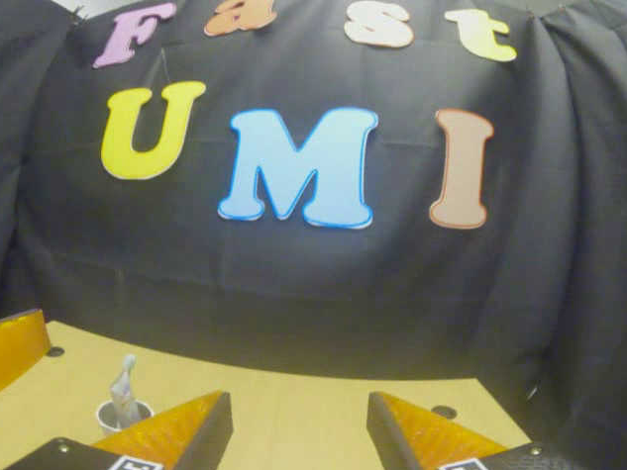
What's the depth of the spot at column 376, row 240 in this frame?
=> 0.67 m
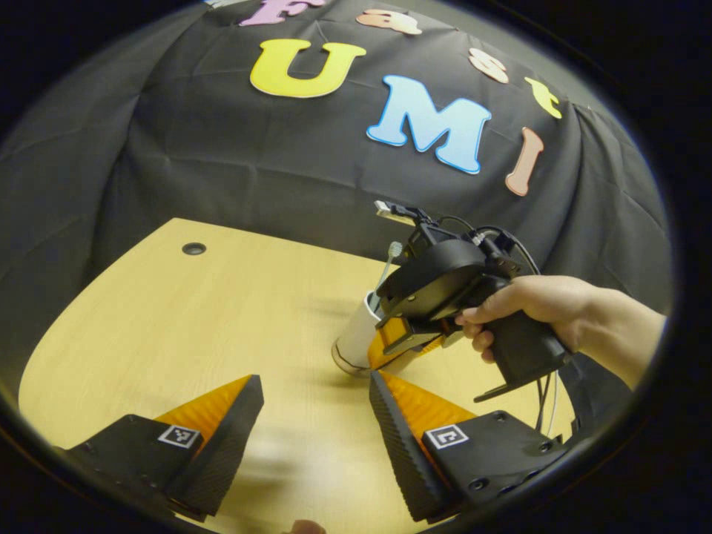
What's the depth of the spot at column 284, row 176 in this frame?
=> 0.70 m
